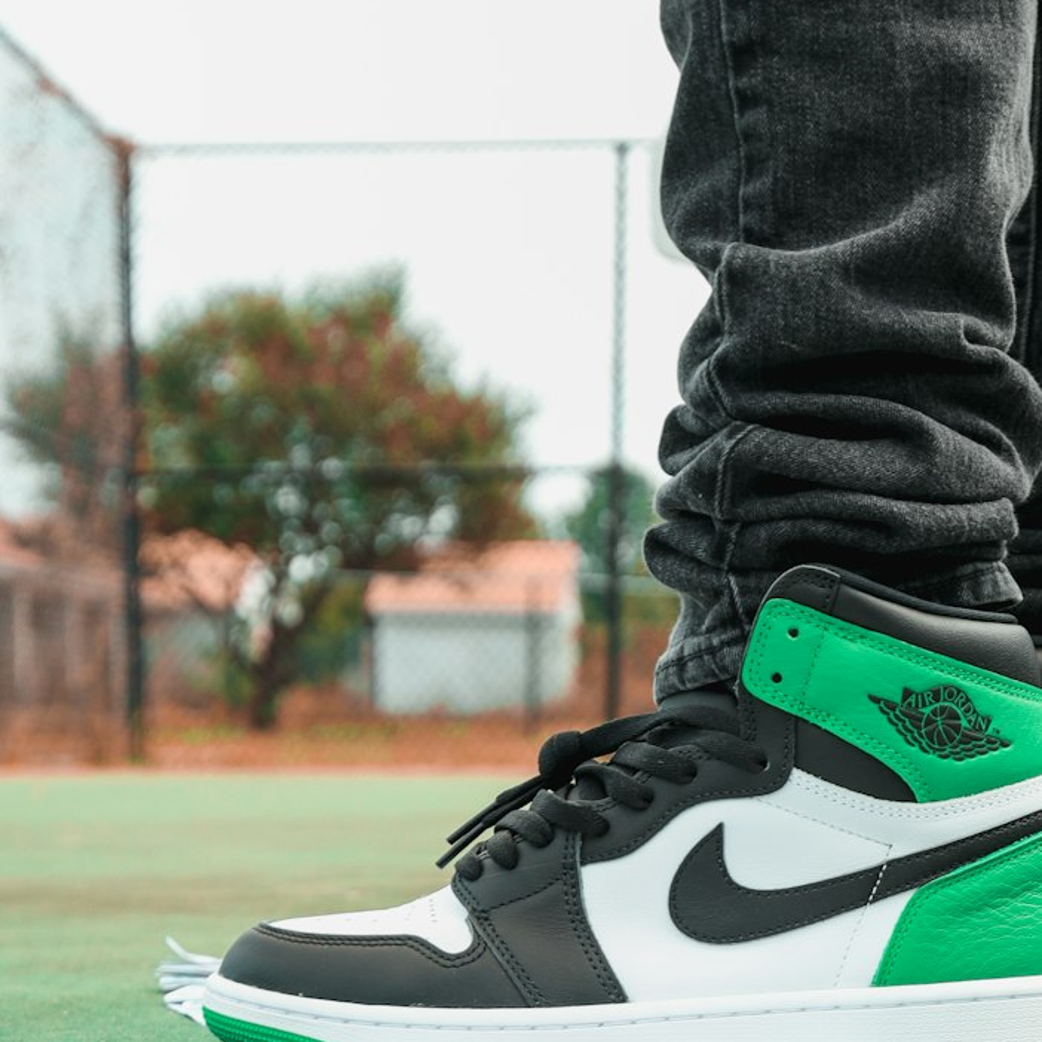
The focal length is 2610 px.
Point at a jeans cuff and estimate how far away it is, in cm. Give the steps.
Position in the image: (734, 641)
Opposite edges: (655, 674), (1011, 576)
Span in pixels = sqrt((1011 - 655)^2 + (674 - 576)^2) = 369 px
True span: about 13.1 cm
Depth = focal length * true span / span in pixels = 2610 * 13.1 / 369 = 92.7 cm
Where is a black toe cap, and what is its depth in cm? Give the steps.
Position in the image: (370, 970)
Opposite edges: (226, 958), (521, 995)
Span in pixels = sqrt((521 - 226)^2 + (995 - 958)^2) = 297 px
True span: about 10.3 cm
Depth = focal length * true span / span in pixels = 2610 * 10.3 / 297 = 90.5 cm
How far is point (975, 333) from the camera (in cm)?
89.8
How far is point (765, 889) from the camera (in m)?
0.905
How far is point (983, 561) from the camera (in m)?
0.924
